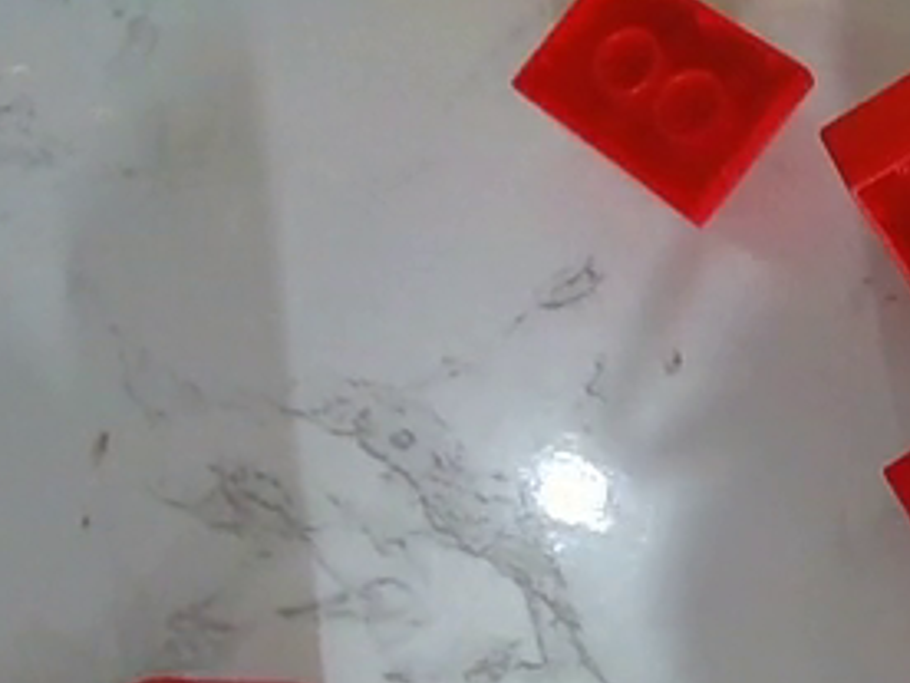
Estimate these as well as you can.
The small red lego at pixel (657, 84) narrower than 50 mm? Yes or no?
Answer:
Yes.
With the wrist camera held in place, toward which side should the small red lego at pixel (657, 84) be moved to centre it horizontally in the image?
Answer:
Left.
